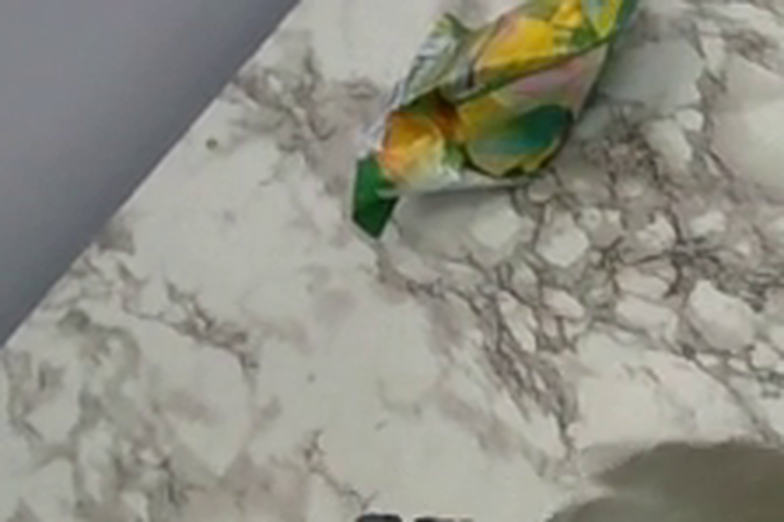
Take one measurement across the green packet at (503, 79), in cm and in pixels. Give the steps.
Physical size ≈ 7.3 cm
Endpoints: (483, 25), (537, 169)
Size in pixels = √((537 − 483)² + (169 − 25)²) = 154 px
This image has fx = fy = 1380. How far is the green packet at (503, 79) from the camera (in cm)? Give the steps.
Distance from the camera = focal length × physical size / size in pixels = 1380 × 7.3 / 154 = 65.4 cm
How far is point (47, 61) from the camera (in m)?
0.781
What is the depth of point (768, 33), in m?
0.631
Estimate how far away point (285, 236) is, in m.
0.727
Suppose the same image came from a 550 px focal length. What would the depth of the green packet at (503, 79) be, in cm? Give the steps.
Distance from the camera = focal length × physical size / size in pixels = 550 × 7.3 / 154 = 26.1 cm
